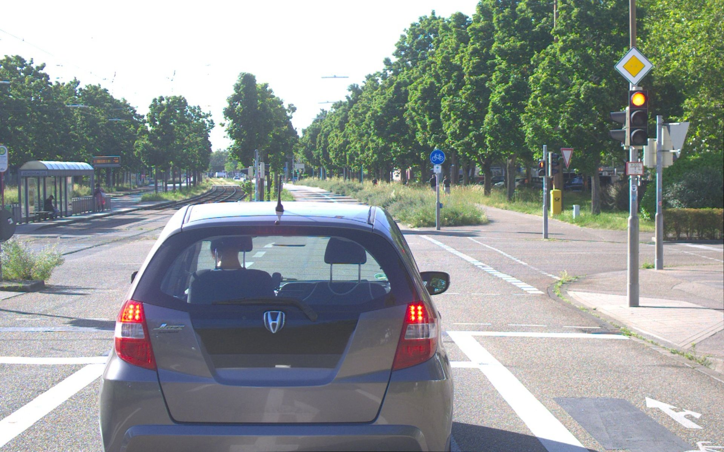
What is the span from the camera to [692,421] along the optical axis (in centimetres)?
940

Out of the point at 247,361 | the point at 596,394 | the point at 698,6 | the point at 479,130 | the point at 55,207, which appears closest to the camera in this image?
the point at 247,361

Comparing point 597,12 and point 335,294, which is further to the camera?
point 597,12

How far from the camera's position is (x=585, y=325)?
664 inches

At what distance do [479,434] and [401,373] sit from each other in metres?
3.17

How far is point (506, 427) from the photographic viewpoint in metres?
8.89

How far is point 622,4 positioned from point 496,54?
22.9 metres

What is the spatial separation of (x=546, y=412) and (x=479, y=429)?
38.7 inches

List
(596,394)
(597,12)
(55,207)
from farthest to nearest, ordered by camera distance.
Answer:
(55,207)
(597,12)
(596,394)

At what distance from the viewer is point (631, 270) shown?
28477 millimetres

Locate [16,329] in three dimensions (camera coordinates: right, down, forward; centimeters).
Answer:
(-407, 128, 1532)

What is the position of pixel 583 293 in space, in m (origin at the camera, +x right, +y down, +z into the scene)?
(3.82, 1.22, 22.06)

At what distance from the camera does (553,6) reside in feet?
217

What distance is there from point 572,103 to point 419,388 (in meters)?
47.4

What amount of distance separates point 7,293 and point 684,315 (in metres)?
10.7

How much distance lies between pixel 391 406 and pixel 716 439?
3.70 m

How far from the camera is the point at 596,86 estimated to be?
51.3 metres

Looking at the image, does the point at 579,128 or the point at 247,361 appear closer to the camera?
the point at 247,361

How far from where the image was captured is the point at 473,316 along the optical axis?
17.8 meters

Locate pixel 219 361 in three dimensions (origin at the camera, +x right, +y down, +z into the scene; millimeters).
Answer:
(-619, 615, 5708)

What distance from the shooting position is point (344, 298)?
720 centimetres

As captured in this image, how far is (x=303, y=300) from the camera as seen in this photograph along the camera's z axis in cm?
818

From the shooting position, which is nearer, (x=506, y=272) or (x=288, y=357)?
(x=288, y=357)
